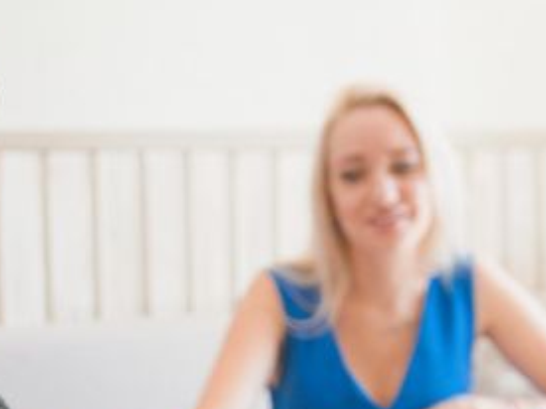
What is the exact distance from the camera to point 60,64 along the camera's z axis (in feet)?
8.53

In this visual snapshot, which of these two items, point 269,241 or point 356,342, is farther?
point 269,241

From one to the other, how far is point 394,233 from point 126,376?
0.66 m

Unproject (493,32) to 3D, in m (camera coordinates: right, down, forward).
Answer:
(0.54, -0.42, 3.13)

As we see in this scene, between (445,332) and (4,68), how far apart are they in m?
1.04

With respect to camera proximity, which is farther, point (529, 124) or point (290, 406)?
point (529, 124)

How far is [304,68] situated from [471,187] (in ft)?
1.73

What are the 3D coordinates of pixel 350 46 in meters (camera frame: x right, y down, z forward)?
(0.18, -0.37, 2.93)

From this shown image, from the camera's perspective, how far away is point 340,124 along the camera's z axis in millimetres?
2267

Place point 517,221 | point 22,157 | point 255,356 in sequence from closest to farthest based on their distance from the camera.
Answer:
point 255,356
point 22,157
point 517,221

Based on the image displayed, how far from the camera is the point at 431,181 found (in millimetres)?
2223

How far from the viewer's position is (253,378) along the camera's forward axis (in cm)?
205

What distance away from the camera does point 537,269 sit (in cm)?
320

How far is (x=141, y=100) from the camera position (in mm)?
2689

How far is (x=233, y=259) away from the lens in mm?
2793

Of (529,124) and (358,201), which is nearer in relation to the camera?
(358,201)

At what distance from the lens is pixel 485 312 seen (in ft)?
7.33

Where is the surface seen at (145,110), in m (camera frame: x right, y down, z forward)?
(-0.27, -0.20, 2.69)

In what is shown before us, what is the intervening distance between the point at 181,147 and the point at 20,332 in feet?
1.85

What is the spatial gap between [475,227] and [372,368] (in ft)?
3.31

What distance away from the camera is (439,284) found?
2234 mm

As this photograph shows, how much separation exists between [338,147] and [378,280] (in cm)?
25

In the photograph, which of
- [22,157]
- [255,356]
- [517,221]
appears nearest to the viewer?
[255,356]
